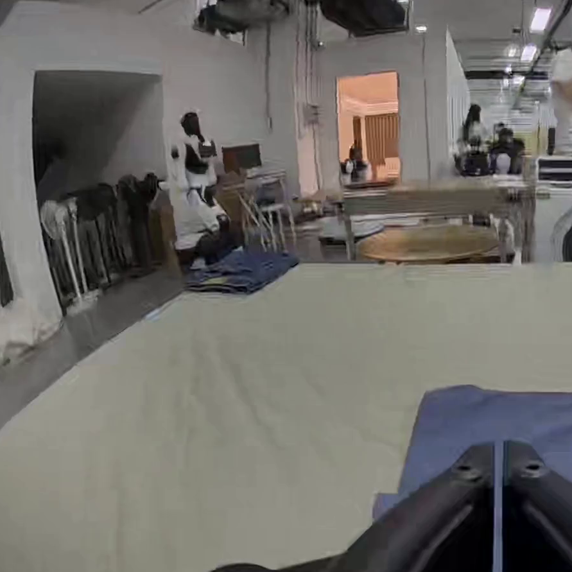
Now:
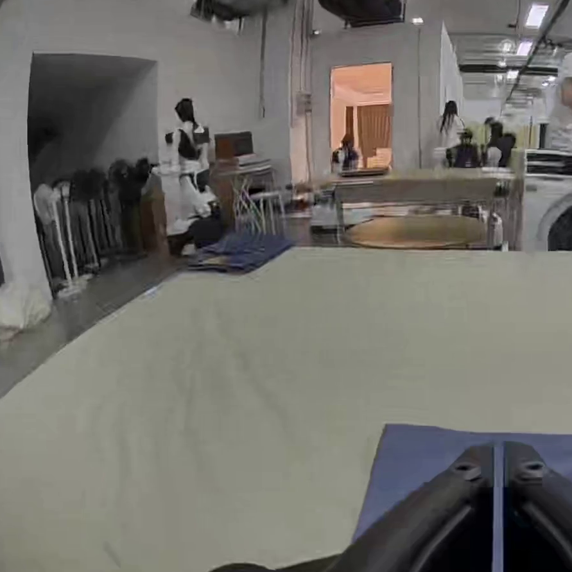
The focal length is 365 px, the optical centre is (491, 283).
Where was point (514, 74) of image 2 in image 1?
[520, 79]
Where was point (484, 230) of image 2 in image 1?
[496, 239]
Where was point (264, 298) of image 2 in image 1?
[268, 320]
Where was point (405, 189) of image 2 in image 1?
[415, 199]
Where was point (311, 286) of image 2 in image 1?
[316, 305]
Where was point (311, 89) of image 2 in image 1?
[317, 100]
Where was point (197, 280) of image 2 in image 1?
[200, 300]
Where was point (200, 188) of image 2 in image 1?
[208, 202]
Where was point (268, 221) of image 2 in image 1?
[278, 234]
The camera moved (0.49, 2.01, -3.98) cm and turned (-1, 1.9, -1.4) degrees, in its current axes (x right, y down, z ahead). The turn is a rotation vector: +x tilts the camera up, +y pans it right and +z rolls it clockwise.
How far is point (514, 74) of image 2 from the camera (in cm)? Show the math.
In image 1: (520, 79)
Lens distortion: too large to triangulate
Depth by eye ~ 761.4 cm
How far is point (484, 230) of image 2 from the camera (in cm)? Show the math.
In image 1: (496, 239)
Lens distortion: small
Corrected for the turn = (496, 239) rotated by (1, -1.9, 1.4) degrees = (485, 233)
Shift in y = 233 - 230 = 3 px, too small to triangulate
Depth by eye ~ 183.5 cm
